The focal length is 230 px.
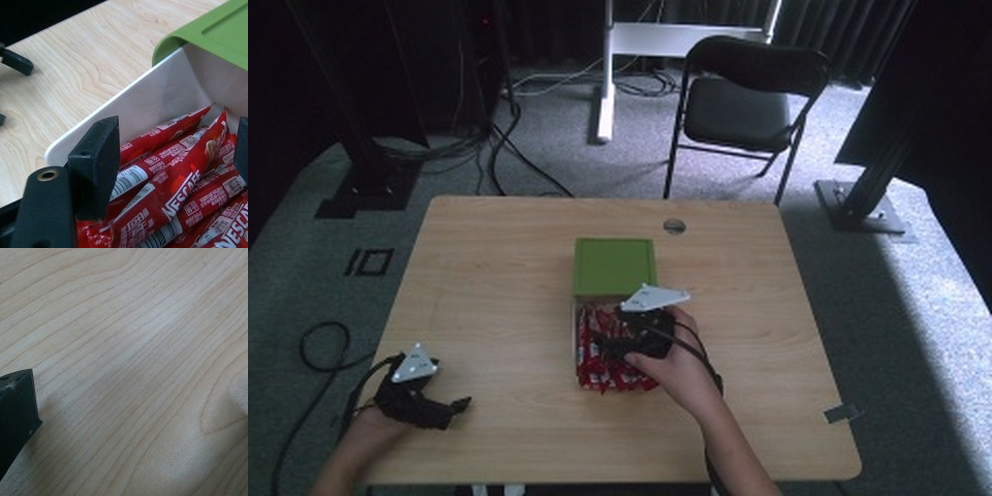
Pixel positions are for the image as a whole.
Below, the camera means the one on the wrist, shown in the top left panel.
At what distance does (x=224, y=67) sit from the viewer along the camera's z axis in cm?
14.8

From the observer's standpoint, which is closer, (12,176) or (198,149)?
(198,149)

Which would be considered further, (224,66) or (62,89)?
(62,89)

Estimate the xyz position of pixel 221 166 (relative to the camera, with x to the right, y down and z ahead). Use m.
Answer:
(0.074, 0.033, 0.162)

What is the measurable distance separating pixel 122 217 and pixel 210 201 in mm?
59

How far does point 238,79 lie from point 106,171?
117 millimetres

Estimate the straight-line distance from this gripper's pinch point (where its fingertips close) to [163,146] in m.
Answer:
0.051

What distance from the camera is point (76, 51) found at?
0.376 m

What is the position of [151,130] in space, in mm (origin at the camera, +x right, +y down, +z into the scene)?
(21, 5, 166)

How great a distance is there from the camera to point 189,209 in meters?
0.123

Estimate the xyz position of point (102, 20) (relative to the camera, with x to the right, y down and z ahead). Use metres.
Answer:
(-0.038, -0.193, 0.425)

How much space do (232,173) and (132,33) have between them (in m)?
0.304

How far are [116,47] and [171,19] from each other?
119mm

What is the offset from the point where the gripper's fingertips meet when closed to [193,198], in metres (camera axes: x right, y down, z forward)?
(0.017, 0.037, 0.019)

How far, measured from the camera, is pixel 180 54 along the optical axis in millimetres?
146

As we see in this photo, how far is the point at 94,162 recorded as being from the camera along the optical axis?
70 millimetres

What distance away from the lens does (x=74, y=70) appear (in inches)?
13.59

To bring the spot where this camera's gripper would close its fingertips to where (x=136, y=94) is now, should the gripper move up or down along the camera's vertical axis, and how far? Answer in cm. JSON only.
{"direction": "up", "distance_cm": 2.5}

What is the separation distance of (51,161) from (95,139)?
55 mm

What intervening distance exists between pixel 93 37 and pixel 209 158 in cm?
31.7

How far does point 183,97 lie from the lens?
17.6 centimetres

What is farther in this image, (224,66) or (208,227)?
(224,66)

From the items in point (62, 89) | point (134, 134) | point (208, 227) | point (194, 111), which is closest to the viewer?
point (208, 227)

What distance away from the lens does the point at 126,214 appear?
0.339 feet

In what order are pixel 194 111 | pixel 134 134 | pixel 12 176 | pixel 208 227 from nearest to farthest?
pixel 208 227
pixel 134 134
pixel 194 111
pixel 12 176

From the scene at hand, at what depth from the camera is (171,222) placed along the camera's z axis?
0.378 ft

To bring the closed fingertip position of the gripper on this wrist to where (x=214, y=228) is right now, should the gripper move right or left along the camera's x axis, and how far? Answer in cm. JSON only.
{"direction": "right", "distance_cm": 2.1}
